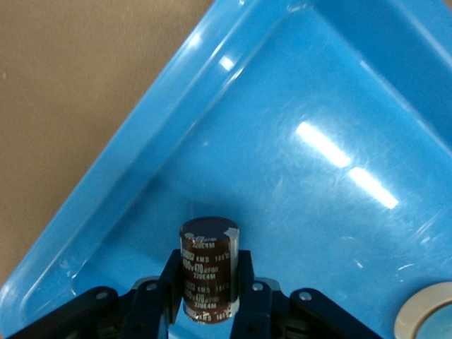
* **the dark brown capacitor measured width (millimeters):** 26
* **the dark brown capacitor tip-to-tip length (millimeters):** 52
